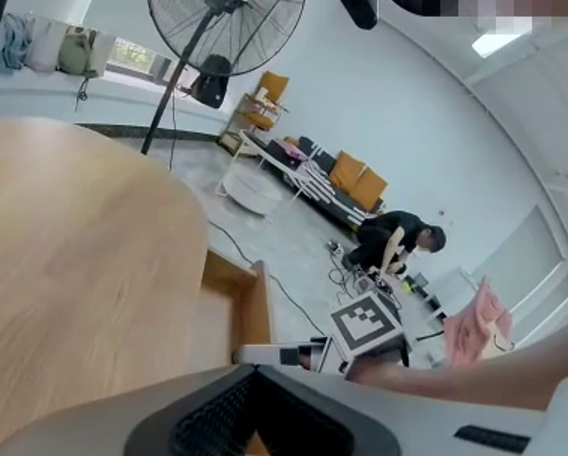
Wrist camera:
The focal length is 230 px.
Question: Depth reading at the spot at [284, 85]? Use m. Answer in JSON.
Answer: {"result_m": 2.71}

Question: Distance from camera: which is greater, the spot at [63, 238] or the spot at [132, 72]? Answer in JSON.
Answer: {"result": "spot at [132, 72]"}

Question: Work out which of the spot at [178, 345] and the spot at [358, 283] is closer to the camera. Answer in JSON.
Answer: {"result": "spot at [178, 345]"}

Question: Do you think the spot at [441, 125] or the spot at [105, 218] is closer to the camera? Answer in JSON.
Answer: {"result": "spot at [105, 218]"}

